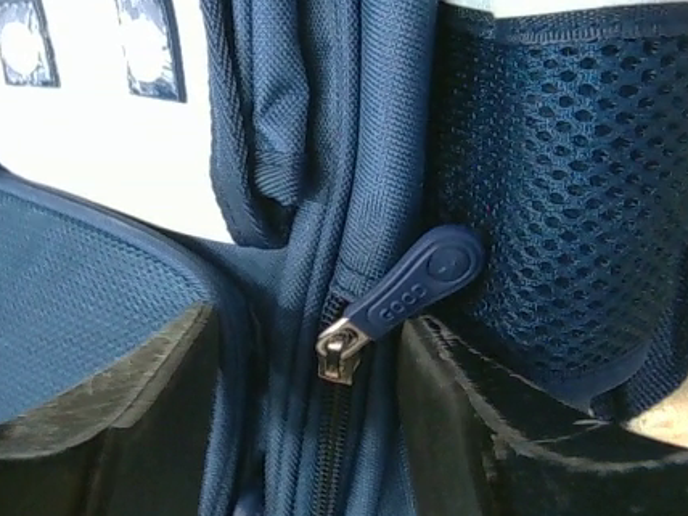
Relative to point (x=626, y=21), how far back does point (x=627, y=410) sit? The gap is 4.3 cm.
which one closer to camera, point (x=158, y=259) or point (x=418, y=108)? Pretty sure it's point (x=418, y=108).
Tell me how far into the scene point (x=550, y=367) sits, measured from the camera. The depth is 11.9 cm.
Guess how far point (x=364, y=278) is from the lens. It's about 12.9 cm away.
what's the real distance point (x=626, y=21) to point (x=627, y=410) Around 8.3 cm, point to point.
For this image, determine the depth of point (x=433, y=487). 10.5 cm.
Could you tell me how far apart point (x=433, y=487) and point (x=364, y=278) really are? ~4.3 cm
